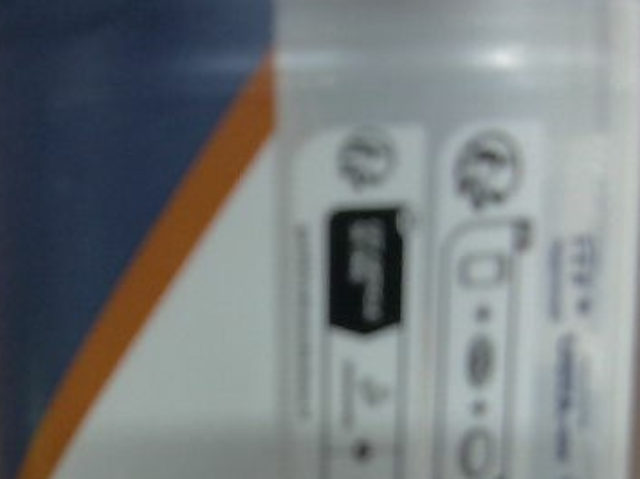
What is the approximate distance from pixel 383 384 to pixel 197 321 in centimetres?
1.6

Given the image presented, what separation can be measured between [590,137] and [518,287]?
1.9 centimetres

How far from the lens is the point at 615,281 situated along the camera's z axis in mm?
96

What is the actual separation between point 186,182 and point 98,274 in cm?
1.1

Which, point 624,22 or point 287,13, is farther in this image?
point 624,22

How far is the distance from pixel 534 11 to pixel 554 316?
0.097ft

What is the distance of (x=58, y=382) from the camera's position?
0.072 meters

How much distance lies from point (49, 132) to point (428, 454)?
43 mm

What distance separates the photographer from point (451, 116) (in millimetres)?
74

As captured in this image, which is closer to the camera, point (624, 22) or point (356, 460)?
point (356, 460)

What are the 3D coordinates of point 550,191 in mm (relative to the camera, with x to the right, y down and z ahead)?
(22, -4, 85)

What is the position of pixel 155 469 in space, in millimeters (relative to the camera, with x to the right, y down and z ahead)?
(-14, 19, 69)

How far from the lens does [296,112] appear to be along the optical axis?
0.068 meters

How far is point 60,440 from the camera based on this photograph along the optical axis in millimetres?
72

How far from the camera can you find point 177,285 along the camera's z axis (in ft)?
0.224

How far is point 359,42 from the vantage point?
0.229 feet

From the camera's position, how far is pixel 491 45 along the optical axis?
0.256ft

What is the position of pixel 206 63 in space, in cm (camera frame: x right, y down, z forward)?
(-0.9, -1.4, 6.8)

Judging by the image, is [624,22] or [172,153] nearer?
[172,153]

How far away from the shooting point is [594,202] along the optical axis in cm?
9.2
